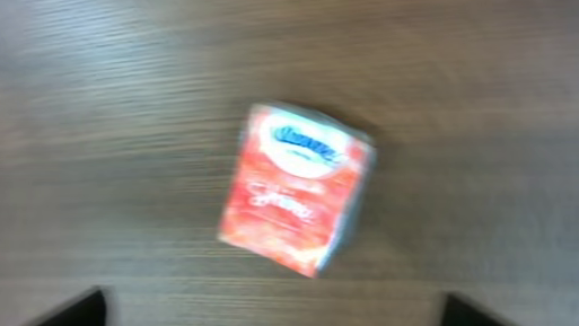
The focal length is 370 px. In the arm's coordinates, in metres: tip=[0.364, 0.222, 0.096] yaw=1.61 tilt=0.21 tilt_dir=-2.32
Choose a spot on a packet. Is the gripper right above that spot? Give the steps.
Packet: at (305, 163)
Going straight down, the gripper lands at: (300, 199)
Error right in the image ≈ 0.002 m
Error up in the image ≈ 0.018 m
Image right, in the arm's axes = (cos(yaw), sin(yaw)) = (cos(1.61), sin(1.61)) = (-0.039, 0.999)
Image up, in the arm's axes = (-sin(yaw), cos(yaw)) = (-0.999, -0.039)
Move = error right * image right + error up * image up = 0.002 * (-0.039, 0.999) + 0.018 * (-0.999, -0.039) = (-0.018, 0.001) m
Target = tip + move = (0.364, 0.222) + (-0.018, 0.001) = (0.346, 0.223) m
Length of the move = sqrt((-0.018)^2 + 0.001^2) = 0.018 m
Lined up (within 0.02 m)? 0.018 < 0.02, so yes
